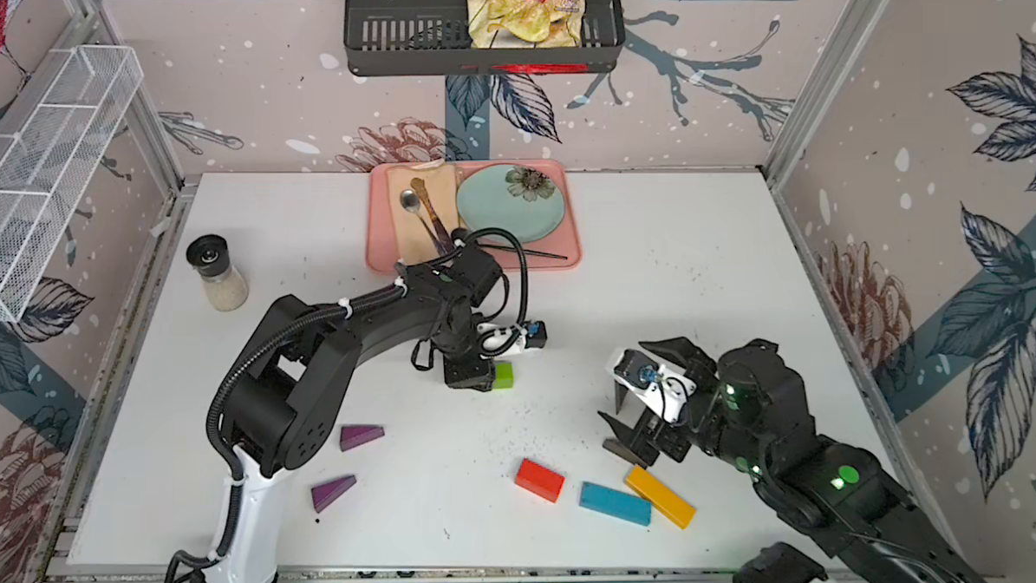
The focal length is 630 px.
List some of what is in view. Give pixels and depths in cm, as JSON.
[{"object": "glass shaker black lid", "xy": [224, 287], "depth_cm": 101.1}, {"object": "silver spoon", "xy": [408, 198], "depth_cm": 116.9}, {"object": "teal rectangular block", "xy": [629, 507], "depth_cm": 83.5}]
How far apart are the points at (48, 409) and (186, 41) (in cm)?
60.2
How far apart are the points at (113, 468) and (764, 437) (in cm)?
83.4
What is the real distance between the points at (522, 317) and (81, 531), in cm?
64.5
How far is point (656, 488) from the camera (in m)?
0.854
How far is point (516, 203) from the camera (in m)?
1.176
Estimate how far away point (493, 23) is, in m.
0.894
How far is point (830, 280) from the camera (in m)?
1.112
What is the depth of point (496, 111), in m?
1.177
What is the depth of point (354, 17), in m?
0.948
